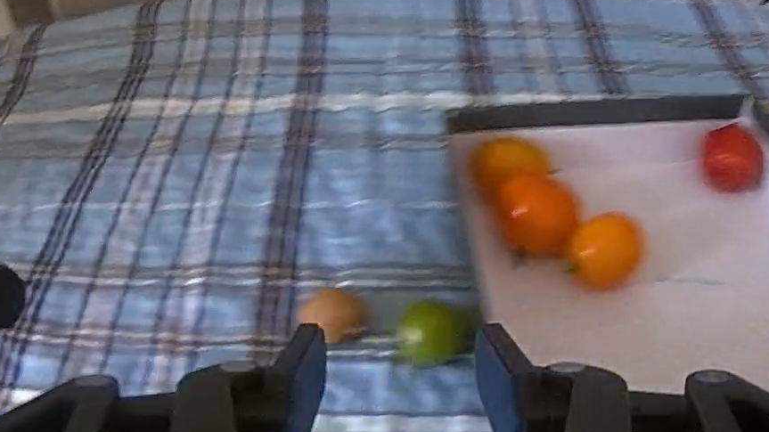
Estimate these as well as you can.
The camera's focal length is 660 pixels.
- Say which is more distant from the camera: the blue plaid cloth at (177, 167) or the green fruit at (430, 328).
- the blue plaid cloth
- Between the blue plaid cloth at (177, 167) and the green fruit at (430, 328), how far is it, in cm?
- about 18.7cm
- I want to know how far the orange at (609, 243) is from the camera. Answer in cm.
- about 26.1cm
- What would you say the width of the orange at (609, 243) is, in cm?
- about 3.5cm
